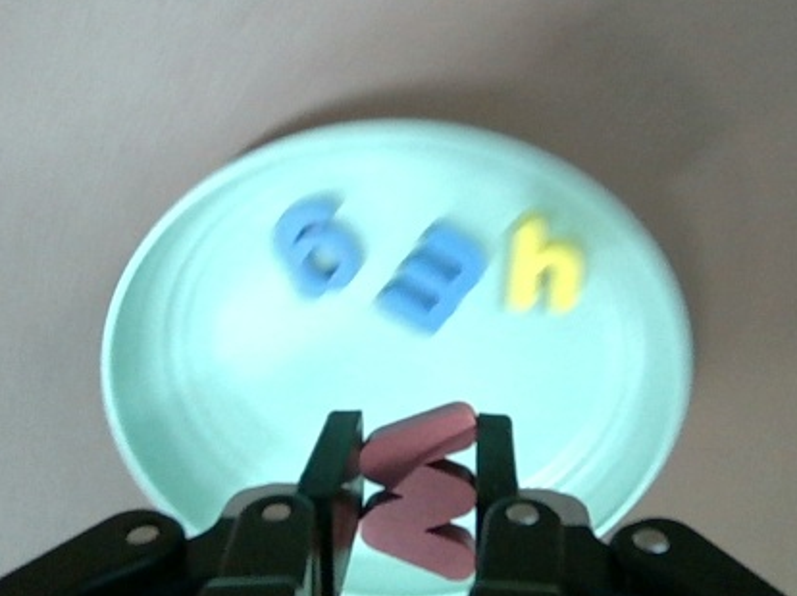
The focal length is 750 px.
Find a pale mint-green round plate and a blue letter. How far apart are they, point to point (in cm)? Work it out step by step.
Pale mint-green round plate: at (230, 366), depth ≈ 27.6 cm
Blue letter: at (318, 250), depth ≈ 25.5 cm
Gap in the image plane ≈ 5.8 cm
Depth gap = 27.6 - 25.5 = 2.1 cm
Straight-line distance = √(gap in the image plane² + depth gap²) = √(5.8² + 2.1²) = 6.2 cm
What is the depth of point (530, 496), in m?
0.124
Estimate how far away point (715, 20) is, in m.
0.236
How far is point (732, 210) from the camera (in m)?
0.262
